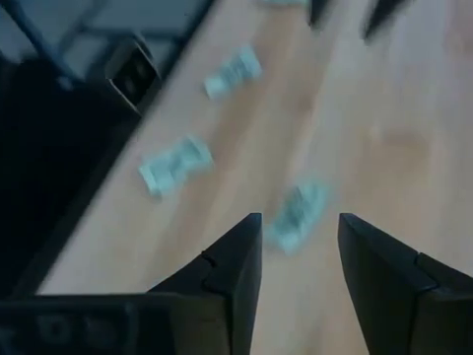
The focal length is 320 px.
> For my lab report, what is the width of the pale green packet at 300,215? Roughly is fine. Use a full sentence.
Side to side, the width of the pale green packet at 300,215 is about 24 millimetres.
> Give the depth of the pale green packet at 300,215 relative to the camera. Roughly is fine. Use a full sentence.
The pale green packet at 300,215 lies at roughly 203 millimetres from the camera.
> Roughly how long would you say the pale green packet at 300,215 is? Roughly is fine. Use a full sentence.
From one end to the other, the pale green packet at 300,215 is roughly 49 millimetres.
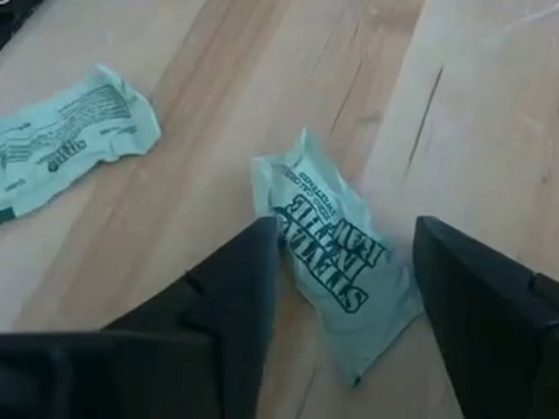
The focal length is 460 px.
> Give the depth of the pale green packet at 355,280 relative to the camera. Roughly is fine. Use a full sentence.
The pale green packet at 355,280 lies at roughly 104 millimetres from the camera.
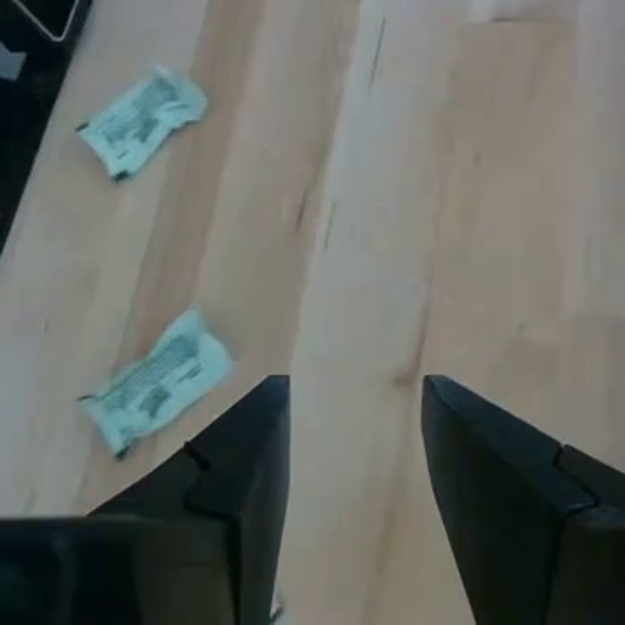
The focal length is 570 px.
> Give the depth of the pale green packet at 162,105 relative to the camera. Roughly is fine. Use a full sentence.
The pale green packet at 162,105 lies at roughly 246 millimetres from the camera.
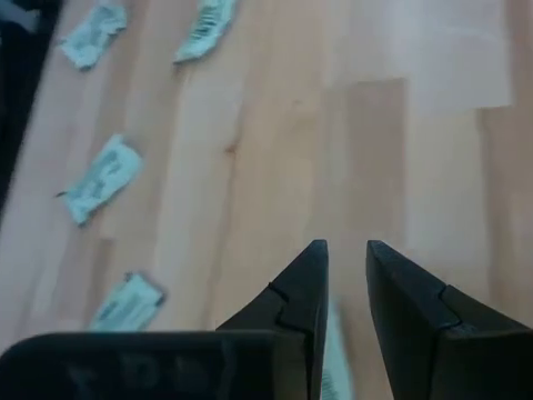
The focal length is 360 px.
> Give the depth of the pale green packet at 116,166 relative to the camera. Roughly is fine. Use a full sentence.
The pale green packet at 116,166 lies at roughly 212 millimetres from the camera.
